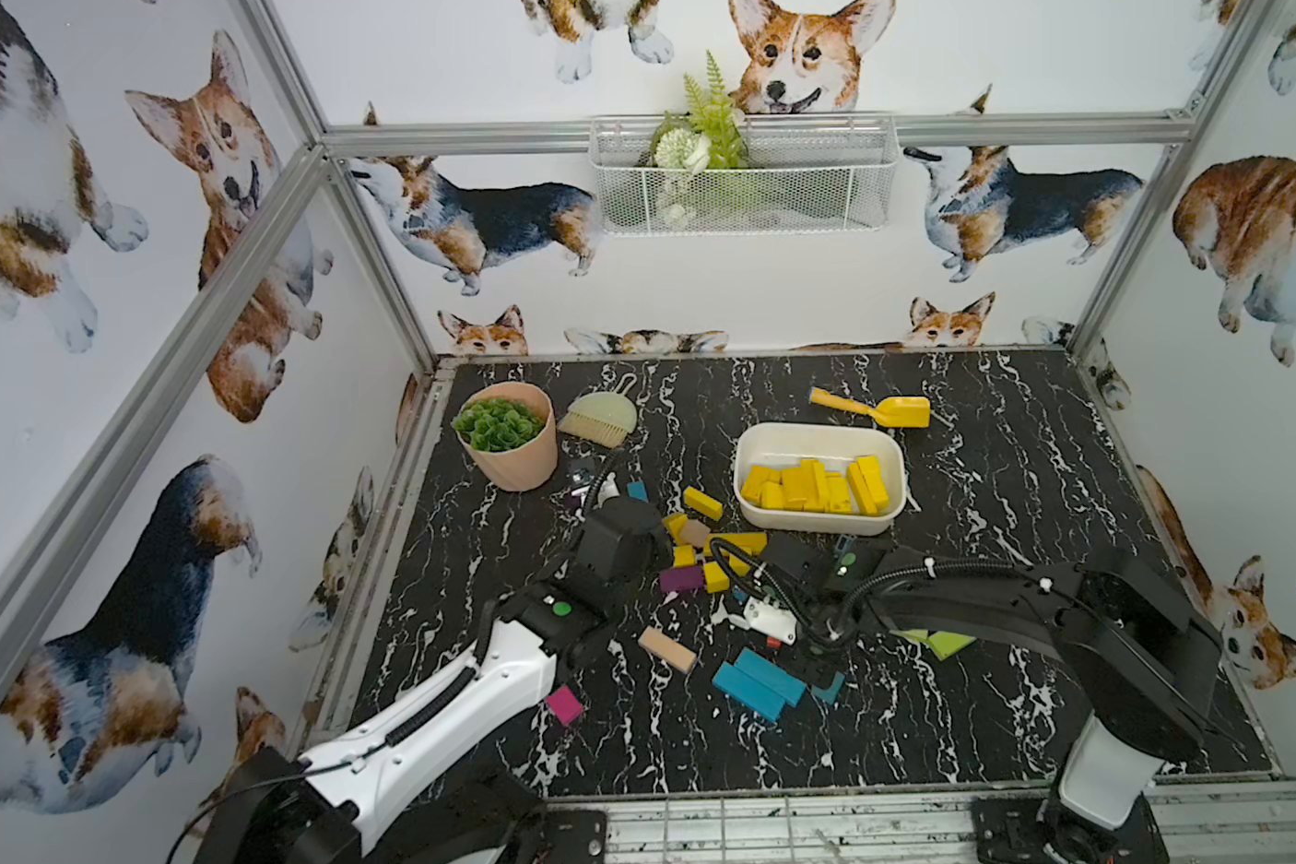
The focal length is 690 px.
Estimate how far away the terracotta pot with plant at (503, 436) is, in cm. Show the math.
Edges: (503, 382), (503, 489)
Physical span ≈ 16.1 cm
Span in the image = 489 − 382 = 107 px
Depth = focal length × physical span / span in the image = 690 × 16.1 / 107 = 103.8 cm
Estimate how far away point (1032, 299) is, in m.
1.205
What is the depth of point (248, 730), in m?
0.795
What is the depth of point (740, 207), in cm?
90.4
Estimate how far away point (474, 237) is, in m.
1.083
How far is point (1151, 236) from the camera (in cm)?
106.3
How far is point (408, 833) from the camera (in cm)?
53.6
